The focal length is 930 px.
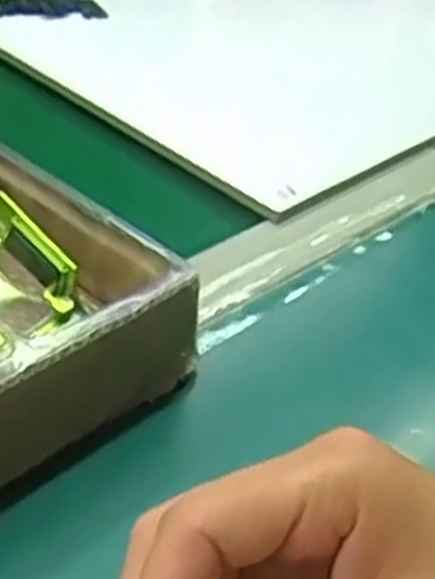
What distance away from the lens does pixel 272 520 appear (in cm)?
18.4

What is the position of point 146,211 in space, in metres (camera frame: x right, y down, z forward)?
(-0.044, -0.047, 0.577)

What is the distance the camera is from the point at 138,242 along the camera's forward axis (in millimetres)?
393

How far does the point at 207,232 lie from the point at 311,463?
381mm

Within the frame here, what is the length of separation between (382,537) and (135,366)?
0.623 feet

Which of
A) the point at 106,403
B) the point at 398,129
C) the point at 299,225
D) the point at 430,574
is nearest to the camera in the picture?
the point at 430,574

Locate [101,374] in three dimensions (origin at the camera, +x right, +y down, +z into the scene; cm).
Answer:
(-4.4, 3.2, 34.8)

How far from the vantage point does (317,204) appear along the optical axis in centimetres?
52.3

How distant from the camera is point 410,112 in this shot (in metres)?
1.014

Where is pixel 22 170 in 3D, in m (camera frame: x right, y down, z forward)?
(-0.090, -0.054, 0.431)

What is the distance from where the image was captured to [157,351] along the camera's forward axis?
37.1 centimetres

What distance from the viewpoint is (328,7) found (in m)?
0.879

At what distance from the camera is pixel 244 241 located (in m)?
0.494

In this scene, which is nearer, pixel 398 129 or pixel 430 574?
pixel 430 574

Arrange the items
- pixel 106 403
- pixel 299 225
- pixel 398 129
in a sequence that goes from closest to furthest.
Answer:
pixel 106 403
pixel 299 225
pixel 398 129

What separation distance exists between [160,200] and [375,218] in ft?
0.426

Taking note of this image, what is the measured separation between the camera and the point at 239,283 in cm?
46.9

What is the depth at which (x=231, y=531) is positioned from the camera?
184 mm

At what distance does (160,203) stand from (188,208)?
0.063ft

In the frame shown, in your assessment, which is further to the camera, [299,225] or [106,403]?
[299,225]

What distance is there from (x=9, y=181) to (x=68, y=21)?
27.6 centimetres

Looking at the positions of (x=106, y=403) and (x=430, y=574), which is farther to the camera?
(x=106, y=403)

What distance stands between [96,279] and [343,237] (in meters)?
0.148
